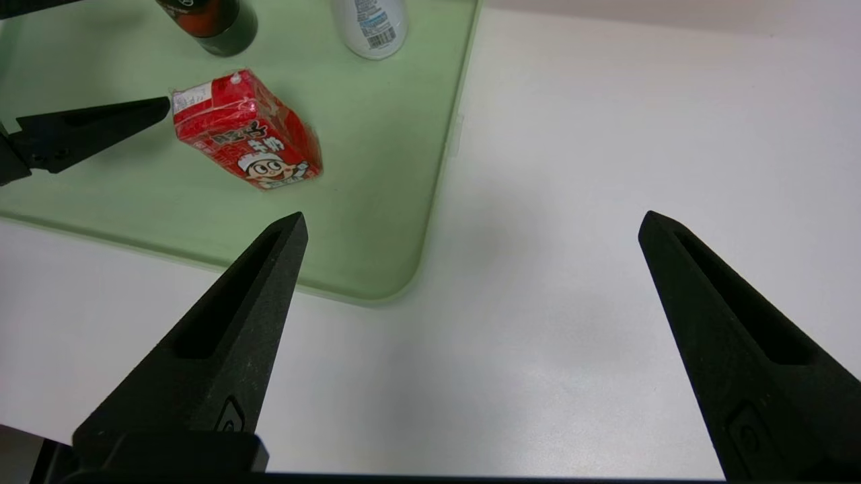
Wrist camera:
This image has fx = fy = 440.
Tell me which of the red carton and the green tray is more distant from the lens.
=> the green tray
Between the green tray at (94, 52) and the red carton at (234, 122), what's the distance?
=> 230 mm
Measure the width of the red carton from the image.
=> 53 mm
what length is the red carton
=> 85 mm
